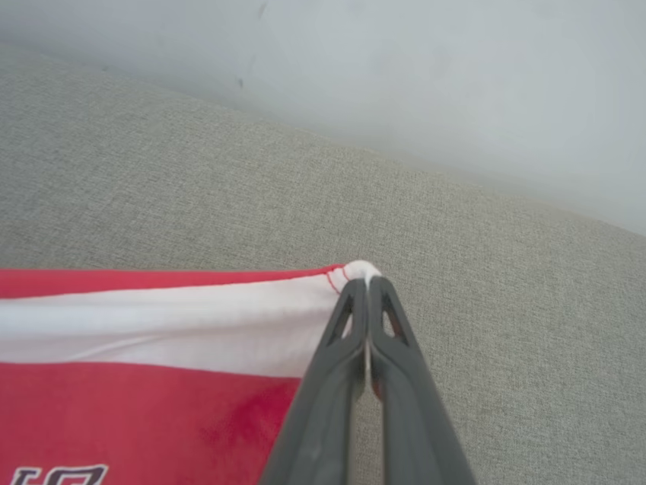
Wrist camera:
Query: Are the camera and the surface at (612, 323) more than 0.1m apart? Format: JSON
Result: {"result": true}
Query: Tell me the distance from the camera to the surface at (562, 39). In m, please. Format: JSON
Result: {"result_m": 0.324}
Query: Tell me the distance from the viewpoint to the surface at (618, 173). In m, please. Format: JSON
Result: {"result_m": 0.397}
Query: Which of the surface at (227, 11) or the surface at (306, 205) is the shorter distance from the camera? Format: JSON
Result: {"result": "surface at (306, 205)"}
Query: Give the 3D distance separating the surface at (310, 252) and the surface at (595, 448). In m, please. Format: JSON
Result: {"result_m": 0.196}
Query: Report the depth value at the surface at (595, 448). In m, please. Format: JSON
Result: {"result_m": 0.171}
